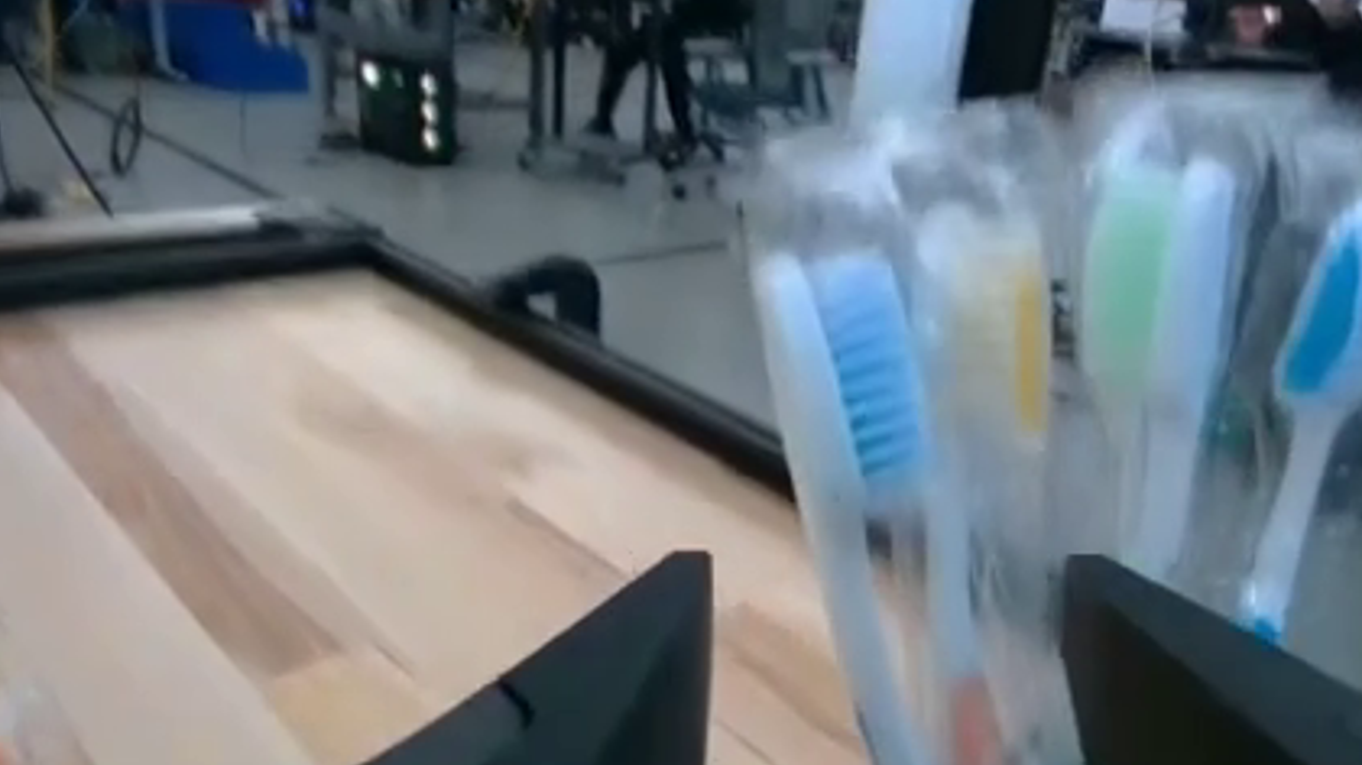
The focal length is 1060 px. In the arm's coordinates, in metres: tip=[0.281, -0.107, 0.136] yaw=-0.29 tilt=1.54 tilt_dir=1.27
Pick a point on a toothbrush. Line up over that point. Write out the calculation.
Toothbrush: at (1353, 296)
Where the gripper would land: below the picture
Error right in the picture ≈ 0.067 m
Error up in the picture ≈ 0.048 m
Picture right, in the arm's axes = (cos(yaw), sin(yaw)) = (cos(-0.29), sin(-0.29)) = (0.958, -0.286)
Picture up, in the arm's axes = (-sin(yaw), cos(yaw)) = (0.286, 0.958)
Move = error right · picture right + error up · picture up = 0.067 · (0.958, -0.286) + 0.048 · (0.286, 0.958) = (0.078, 0.027) m
Target = tip + move = (0.281, -0.107) + (0.078, 0.027) = (0.359, -0.080) m
Distance to move = √(0.078² + 0.027²) = 0.083 m
Lined up before moving (within 0.02 m)? 0.083 ≥ 0.02, so no
